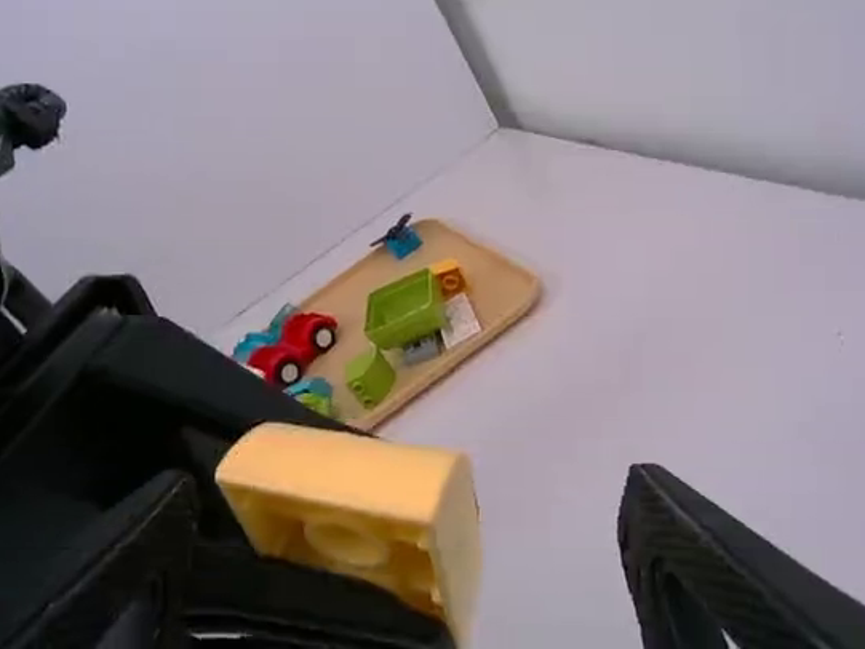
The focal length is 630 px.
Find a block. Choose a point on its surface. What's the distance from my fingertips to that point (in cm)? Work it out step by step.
Where the fingertips would meet: at (412, 502), depth ≈ 9.5 cm
Block: at (350, 475), depth ≈ 8.6 cm
Forward = object depth - fingertip depth = 8.6 - 9.5 = -0.9 cm
Right of the fingertips ≈ -0.9 cm
Down from the fingertips ≈ -0.7 cm
Total distance = √(forward² + right² + down²) = √((-0.9)² + (-0.9)² + (-0.7)²) = 1.5 cm
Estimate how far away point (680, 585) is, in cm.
7.6
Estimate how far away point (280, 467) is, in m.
0.089
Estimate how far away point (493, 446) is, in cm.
41.3
